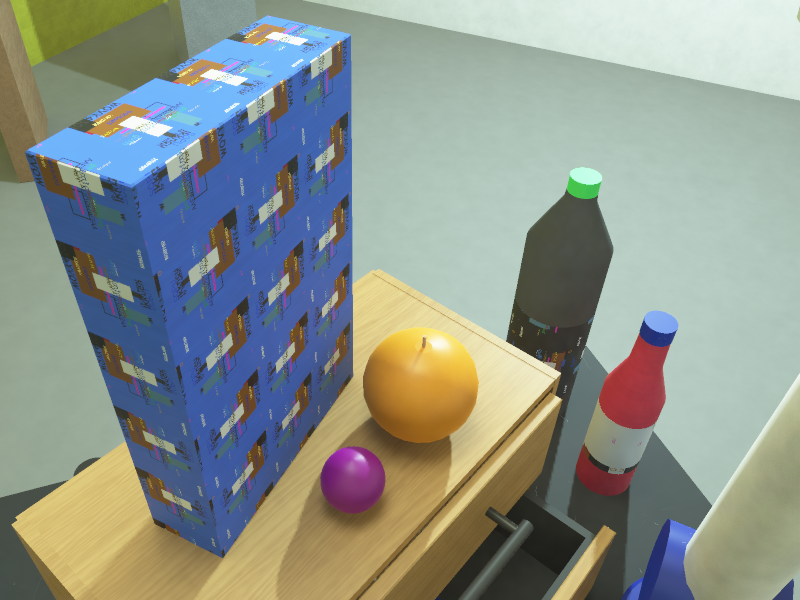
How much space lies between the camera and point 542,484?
0.780m

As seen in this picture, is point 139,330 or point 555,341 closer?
point 139,330

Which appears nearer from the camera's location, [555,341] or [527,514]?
[527,514]

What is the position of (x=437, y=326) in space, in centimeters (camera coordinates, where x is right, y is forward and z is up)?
(3.3, 61.8, -2.3)

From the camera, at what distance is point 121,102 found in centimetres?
31.7

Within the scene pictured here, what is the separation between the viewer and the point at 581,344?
77.6 cm

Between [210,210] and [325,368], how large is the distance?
212 mm

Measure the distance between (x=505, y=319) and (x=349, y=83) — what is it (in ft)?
5.862

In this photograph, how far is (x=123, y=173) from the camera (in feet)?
0.899

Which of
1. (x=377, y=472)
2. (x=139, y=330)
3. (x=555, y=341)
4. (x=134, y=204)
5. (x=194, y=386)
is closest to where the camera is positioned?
(x=134, y=204)

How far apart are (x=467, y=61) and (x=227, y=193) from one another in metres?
3.462

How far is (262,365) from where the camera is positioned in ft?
1.363

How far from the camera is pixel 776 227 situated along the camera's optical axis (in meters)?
2.572

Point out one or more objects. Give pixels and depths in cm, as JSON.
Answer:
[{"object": "ball", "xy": [352, 479], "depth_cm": 45.2}]

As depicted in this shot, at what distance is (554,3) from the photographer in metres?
3.569

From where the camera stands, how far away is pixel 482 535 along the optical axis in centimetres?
57.7

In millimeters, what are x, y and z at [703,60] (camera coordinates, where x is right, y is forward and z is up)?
(1469, 3446, 1159)

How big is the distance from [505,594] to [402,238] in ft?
6.002
